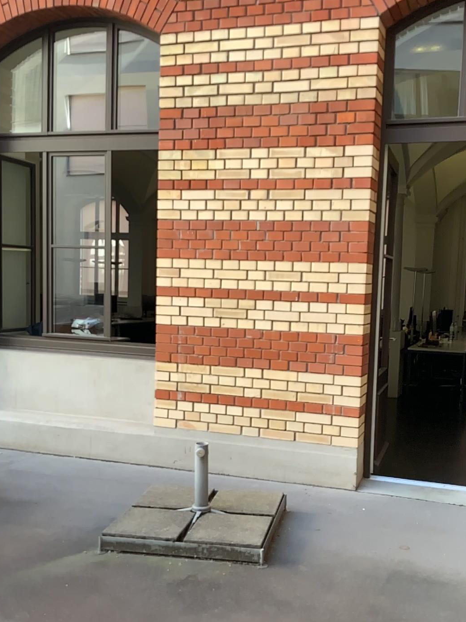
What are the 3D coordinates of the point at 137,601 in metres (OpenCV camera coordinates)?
(-0.42, 1.27, 3.10)

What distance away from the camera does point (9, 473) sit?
192 inches

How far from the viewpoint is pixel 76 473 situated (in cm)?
497

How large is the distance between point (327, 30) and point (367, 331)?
200 centimetres

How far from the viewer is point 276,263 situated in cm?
498

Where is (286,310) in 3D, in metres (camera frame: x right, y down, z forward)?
(0.37, 0.00, 4.96)

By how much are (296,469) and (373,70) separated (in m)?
2.69

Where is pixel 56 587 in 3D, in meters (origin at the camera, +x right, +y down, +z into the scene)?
(-0.80, 1.25, 3.23)

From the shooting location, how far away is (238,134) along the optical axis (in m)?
5.07

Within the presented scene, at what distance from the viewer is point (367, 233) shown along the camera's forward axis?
188 inches

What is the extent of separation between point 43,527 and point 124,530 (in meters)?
0.51

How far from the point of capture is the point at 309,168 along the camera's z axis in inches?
192

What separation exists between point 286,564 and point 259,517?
0.48 meters

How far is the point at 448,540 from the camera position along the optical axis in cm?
386

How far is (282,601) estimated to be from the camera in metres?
3.12

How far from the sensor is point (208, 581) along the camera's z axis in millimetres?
3318

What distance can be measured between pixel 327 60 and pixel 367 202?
969 mm
